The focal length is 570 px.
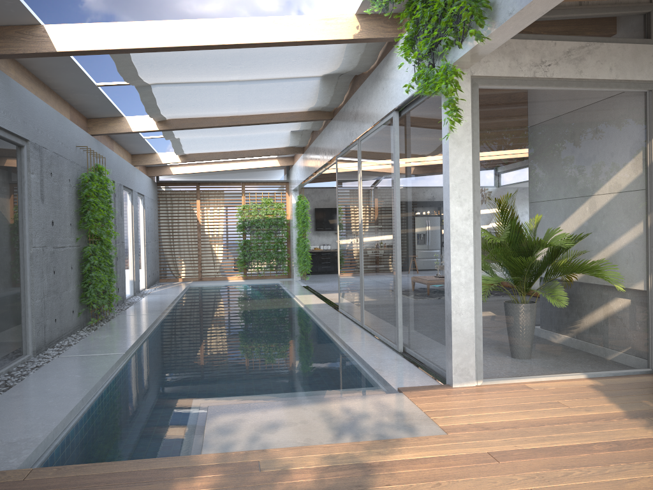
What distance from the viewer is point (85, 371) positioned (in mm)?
5727

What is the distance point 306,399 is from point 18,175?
13.8 ft

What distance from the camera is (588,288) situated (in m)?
5.08

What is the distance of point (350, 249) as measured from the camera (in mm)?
8937

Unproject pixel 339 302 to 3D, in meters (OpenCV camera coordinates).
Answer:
(0.23, 1.01, 9.94)

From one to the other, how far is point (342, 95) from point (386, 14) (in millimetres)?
3892

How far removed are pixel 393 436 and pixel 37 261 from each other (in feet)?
16.2

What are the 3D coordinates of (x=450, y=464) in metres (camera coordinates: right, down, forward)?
(0.70, 1.25, 3.21)

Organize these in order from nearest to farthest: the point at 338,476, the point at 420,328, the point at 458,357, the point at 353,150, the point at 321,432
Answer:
the point at 338,476 → the point at 321,432 → the point at 458,357 → the point at 420,328 → the point at 353,150

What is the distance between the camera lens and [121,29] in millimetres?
5570

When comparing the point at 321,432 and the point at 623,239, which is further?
the point at 623,239

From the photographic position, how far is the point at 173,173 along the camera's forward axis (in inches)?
637

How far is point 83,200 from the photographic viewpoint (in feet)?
27.1

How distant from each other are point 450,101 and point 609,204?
75.5 inches

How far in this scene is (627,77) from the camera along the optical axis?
16.6 ft

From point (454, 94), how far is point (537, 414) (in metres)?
2.50

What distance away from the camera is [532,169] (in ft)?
16.3

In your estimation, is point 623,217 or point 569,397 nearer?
point 569,397

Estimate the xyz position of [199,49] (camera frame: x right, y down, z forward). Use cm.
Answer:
(-131, -201, 581)

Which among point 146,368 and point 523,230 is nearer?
point 523,230

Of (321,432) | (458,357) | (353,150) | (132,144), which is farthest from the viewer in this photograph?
(132,144)

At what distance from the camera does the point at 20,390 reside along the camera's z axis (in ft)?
16.6

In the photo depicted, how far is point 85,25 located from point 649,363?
20.4ft
